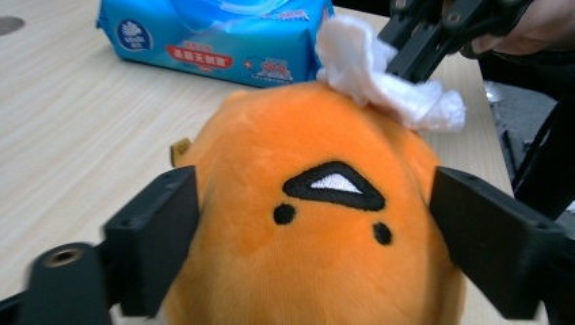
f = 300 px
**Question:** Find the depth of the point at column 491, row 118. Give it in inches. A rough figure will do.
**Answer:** Approximately 11 inches.

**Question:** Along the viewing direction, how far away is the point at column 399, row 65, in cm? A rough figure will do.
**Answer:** Roughly 13 centimeters.

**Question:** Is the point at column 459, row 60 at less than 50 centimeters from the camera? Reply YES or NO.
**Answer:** YES

